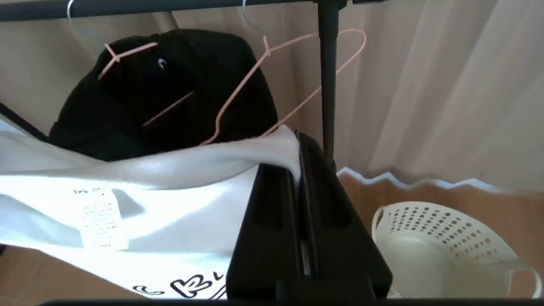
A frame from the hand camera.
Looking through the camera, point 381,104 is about 99.1 centimetres away.
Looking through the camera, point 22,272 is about 144.6 centimetres away.
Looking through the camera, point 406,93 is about 93.0 centimetres away.
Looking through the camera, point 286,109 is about 108.9 centimetres away.
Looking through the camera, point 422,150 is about 117.0 centimetres away.
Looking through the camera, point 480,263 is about 100.7 centimetres away.
